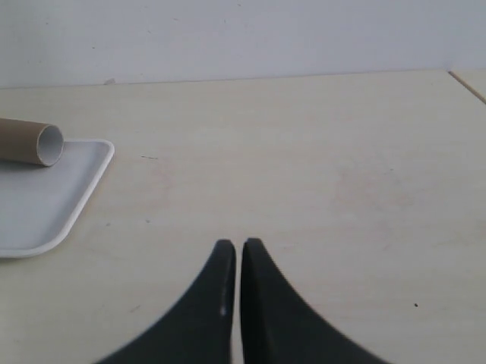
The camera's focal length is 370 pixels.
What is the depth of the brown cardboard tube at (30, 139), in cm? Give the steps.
Physical size ≈ 4.8 cm
Edge pixels: (28, 162), (33, 122)
Size in pixels = √((33 − 28)² + (162 − 122)²) = 40 px
Depth = focal length × physical size ÷ size in pixels = 370 × 4.8 ÷ 40 = 44.4 cm
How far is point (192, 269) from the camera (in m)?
0.330
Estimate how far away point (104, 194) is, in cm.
42.2
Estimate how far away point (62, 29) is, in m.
0.626
